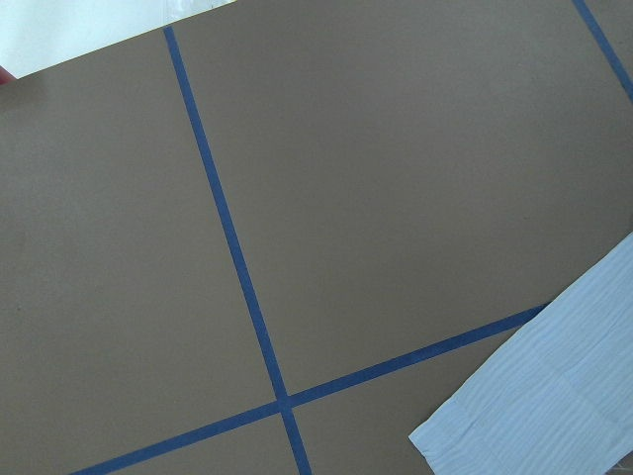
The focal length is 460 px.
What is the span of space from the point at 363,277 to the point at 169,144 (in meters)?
0.23

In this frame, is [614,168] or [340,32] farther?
[340,32]

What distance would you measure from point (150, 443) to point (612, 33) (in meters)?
0.57

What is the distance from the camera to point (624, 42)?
44.4cm

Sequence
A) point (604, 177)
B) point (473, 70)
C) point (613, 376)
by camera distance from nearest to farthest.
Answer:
point (613, 376), point (604, 177), point (473, 70)

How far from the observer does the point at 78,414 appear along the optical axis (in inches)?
15.83

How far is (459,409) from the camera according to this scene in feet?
1.25

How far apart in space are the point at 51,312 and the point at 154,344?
104 millimetres

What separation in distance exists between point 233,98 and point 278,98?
4.5 centimetres

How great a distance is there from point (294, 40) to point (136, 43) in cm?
16.7

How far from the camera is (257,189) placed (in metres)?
0.44

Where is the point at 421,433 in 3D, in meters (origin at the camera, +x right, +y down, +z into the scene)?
(0.086, 0.159, 0.379)

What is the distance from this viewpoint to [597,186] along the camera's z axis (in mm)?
413

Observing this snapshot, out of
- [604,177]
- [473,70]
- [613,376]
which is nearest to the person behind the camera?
[613,376]

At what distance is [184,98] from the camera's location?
0.46 m

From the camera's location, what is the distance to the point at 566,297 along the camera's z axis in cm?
39.4

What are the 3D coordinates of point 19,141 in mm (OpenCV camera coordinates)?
(-302, -101, 466)

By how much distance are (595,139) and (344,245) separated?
25.2 cm

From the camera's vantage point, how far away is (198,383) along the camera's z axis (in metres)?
0.40

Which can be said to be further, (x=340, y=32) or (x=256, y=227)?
(x=340, y=32)

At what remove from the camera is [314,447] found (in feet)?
1.26

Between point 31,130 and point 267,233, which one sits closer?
point 267,233

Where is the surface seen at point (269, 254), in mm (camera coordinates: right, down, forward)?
(-43, 13, 422)
